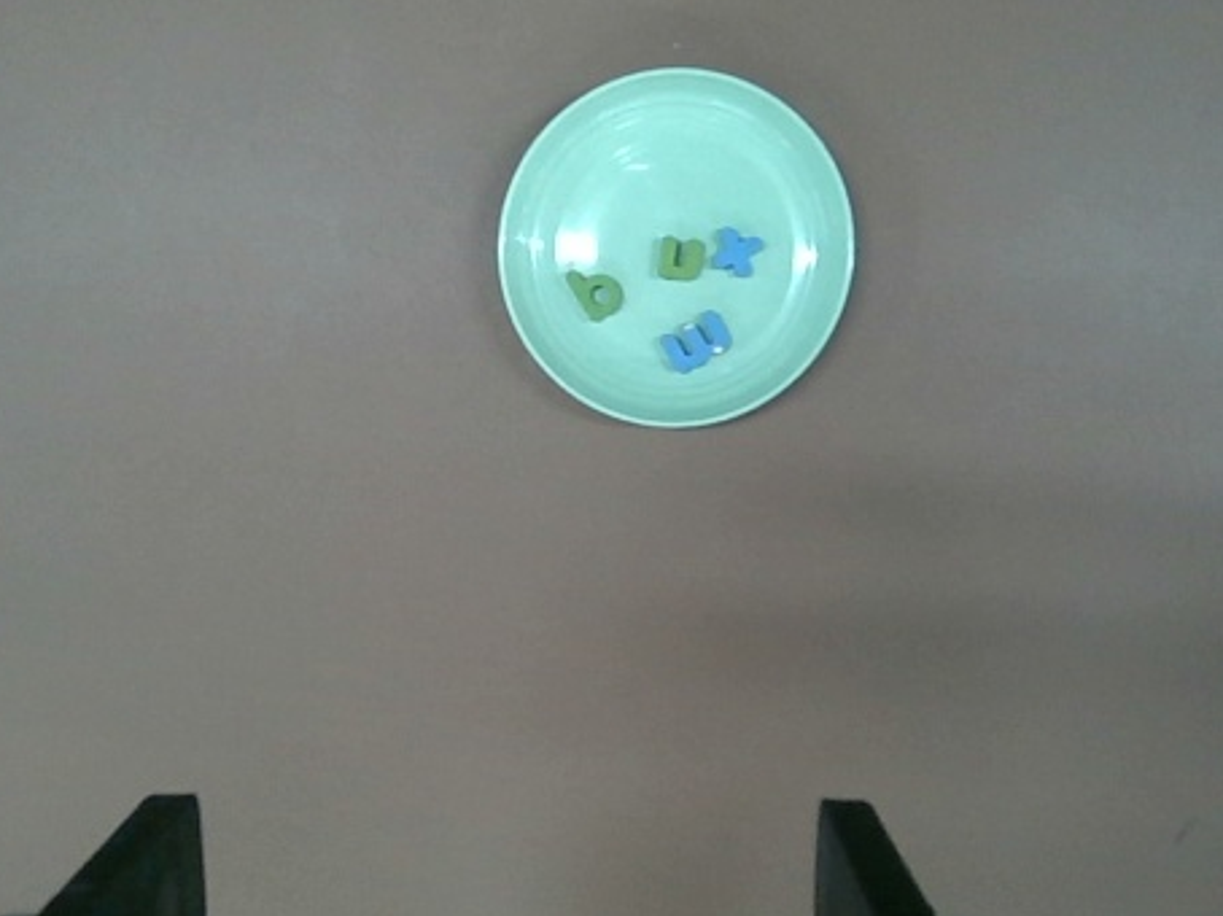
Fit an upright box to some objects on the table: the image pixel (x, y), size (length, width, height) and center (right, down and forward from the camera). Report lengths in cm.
- mint green plate: [677, 243], [19.5, 19.4, 2.1], [3.6, -11.9, 60.4] cm

